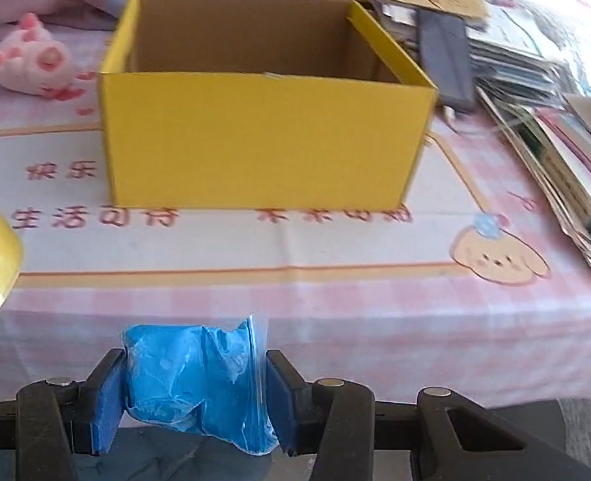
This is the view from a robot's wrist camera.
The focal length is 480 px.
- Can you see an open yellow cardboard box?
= yes
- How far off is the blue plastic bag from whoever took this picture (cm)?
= 12.5
